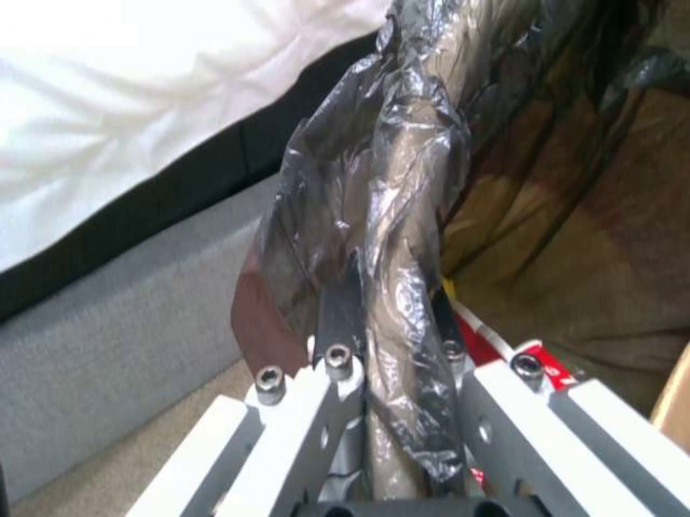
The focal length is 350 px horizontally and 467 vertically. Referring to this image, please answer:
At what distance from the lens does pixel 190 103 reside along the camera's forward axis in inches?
10.56

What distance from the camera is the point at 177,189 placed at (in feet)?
1.061

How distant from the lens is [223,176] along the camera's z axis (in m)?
0.354

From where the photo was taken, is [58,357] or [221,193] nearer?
[58,357]

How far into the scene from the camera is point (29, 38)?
17.9 cm

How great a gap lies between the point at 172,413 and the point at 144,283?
16.0 centimetres

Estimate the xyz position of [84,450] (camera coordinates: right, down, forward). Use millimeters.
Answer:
(-268, 148, 359)

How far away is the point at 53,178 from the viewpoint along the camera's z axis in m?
0.222

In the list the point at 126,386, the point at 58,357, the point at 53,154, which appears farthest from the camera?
the point at 126,386

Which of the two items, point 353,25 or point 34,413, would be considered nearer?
point 34,413

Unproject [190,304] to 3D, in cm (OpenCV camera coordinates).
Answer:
(-16.1, 3.5, 36.6)

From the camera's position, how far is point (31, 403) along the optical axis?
0.299 metres

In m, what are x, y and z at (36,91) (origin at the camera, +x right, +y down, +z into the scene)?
(-0.168, -0.069, 0.191)

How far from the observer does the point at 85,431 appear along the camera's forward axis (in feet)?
1.143

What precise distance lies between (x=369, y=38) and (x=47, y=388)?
42.4 centimetres

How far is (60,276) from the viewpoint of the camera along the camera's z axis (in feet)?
0.926

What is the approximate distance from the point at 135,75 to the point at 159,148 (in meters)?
0.052

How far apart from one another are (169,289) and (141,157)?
0.113 metres

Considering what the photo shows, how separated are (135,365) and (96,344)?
0.151 feet

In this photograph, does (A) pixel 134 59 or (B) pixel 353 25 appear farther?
(B) pixel 353 25

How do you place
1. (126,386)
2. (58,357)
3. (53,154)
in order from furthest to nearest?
(126,386), (58,357), (53,154)

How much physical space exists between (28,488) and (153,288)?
192 millimetres

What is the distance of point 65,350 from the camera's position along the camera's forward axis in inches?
11.73
